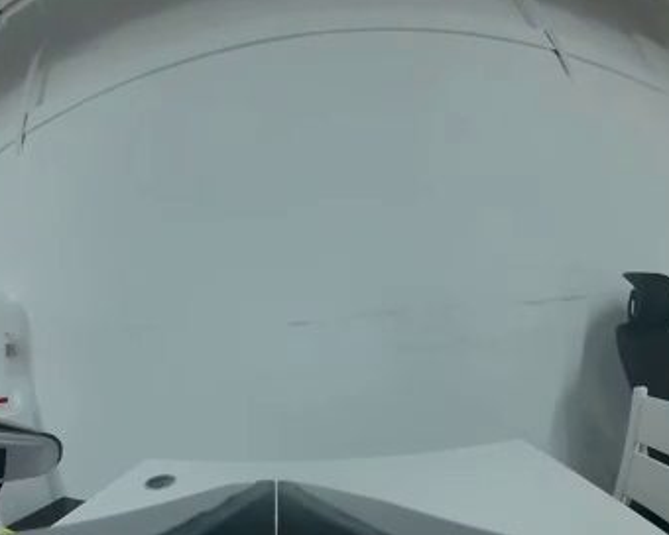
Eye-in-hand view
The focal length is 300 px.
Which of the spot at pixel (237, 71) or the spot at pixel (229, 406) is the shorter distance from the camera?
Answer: Looks like the spot at pixel (229, 406).
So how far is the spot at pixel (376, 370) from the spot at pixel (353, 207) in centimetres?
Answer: About 48.4 cm, straight-line.
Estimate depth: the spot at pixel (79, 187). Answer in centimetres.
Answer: About 90.8 cm from the camera.
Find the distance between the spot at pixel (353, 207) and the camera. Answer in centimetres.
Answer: Approximately 91.0 cm.
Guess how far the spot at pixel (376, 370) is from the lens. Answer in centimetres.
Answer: It's roughly 81.6 cm from the lens.
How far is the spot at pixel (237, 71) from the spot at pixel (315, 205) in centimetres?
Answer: About 62.8 cm apart.
